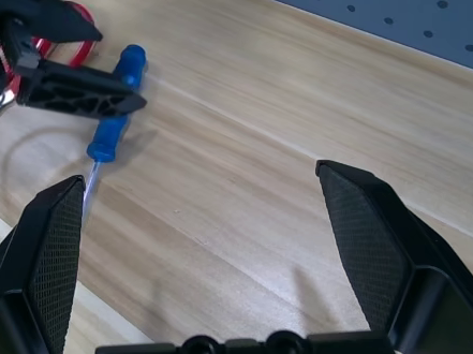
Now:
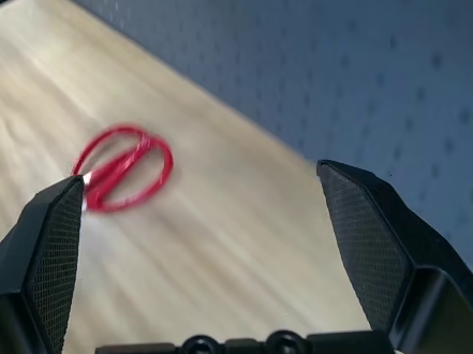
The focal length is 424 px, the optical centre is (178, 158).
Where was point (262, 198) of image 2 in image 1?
[193, 40]
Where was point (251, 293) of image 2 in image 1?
[201, 133]
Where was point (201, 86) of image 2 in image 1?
out of view
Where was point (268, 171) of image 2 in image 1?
[194, 10]
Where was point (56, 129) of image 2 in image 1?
out of view
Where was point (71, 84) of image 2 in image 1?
out of view
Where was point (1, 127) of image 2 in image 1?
out of view
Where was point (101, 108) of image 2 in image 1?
out of view
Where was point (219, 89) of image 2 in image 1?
out of view
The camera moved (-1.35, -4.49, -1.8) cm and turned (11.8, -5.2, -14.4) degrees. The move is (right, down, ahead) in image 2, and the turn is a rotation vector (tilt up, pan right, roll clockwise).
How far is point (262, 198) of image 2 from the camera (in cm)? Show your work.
Match in image 1: (193, 40)
Lens distortion: small
With the camera's turn undone = (193, 40) rotated by (-11.8, 5.2, 14.4) degrees = (248, 141)
Disparity in y = 141 − 198 = -57 px
Pixels from centre = 141 − 158 = -17 px
Depth = (focal length × move down − pixels from centre × move ahead) / disparity = (424 × (-4.49) − (-17) × (-1.8)) / (-57) = (-1903.76 − 30.6) / (-57) = -1934.36 / (-57) = 33.9 cm
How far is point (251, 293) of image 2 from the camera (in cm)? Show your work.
Match in image 1: (201, 133)
Lens distortion: small
With the camera's turn undone = (201, 133) rotated by (-11.8, 5.2, 14.4) degrees = (235, 232)
Disparity in y = 232 − 293 = -61 px
Pixels from centre = 232 − 158 = 74 px
Depth = (focal length × move down − pixels from centre × move ahead) / disparity = (424 × (-4.49) − 74 × (-1.8)) / (-61) = (-1903.76 − (-133.2)) / (-61) = -1770.56 / (-61) = 29.0 cm
